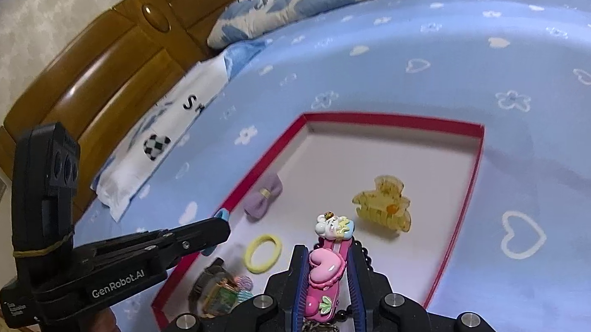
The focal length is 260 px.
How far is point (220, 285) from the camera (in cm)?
19.3
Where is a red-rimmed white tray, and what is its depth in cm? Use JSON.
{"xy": [327, 158], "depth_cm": 26.7}
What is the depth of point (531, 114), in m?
0.181
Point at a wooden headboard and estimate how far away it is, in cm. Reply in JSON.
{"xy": [139, 47], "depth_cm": 70.6}
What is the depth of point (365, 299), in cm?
7.6
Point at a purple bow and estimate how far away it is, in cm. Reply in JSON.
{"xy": [256, 202], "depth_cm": 24.0}
